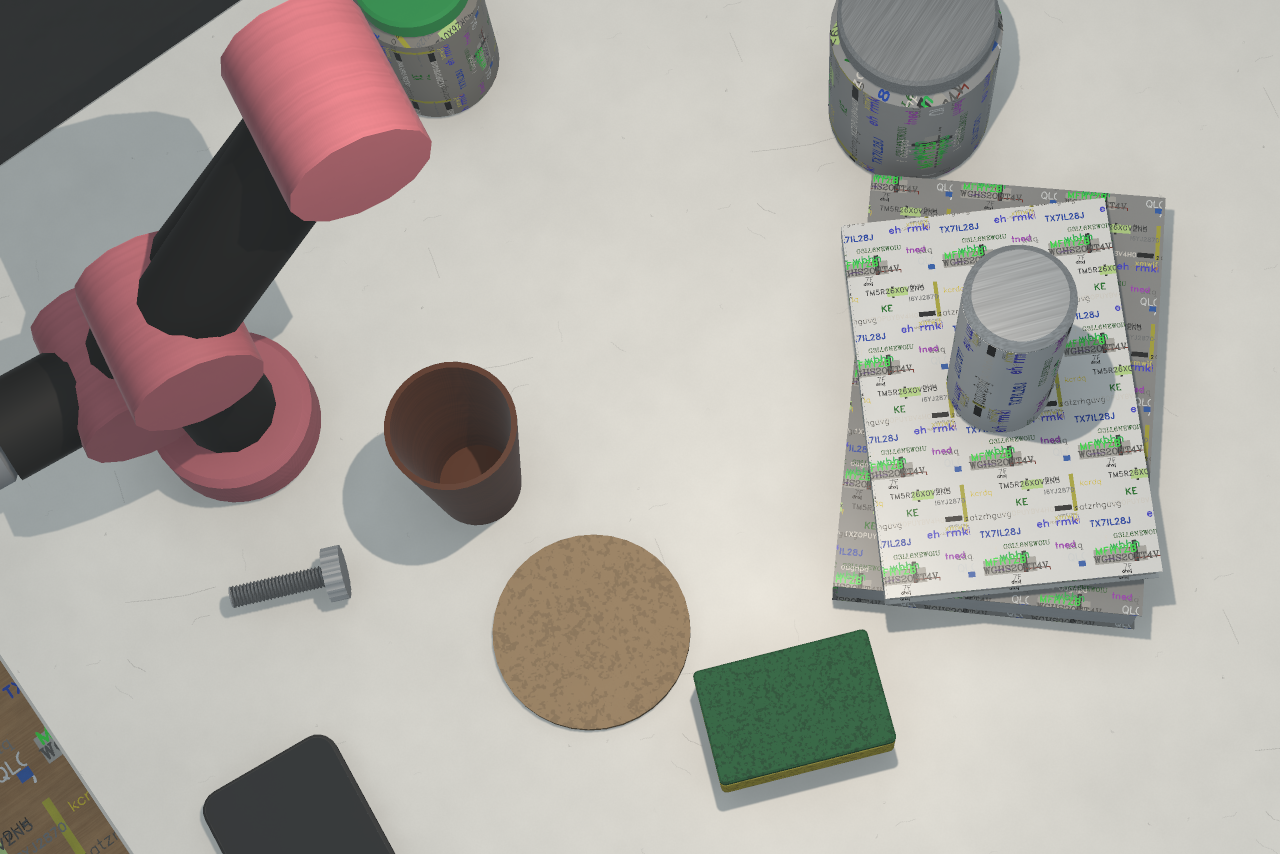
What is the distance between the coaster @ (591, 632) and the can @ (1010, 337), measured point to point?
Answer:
about 0.29 metres
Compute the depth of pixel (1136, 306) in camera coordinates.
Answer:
about 1.25 metres
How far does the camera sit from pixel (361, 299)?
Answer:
about 1.31 metres
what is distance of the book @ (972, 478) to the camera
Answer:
about 1.21 metres
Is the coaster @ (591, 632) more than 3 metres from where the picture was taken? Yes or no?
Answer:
no
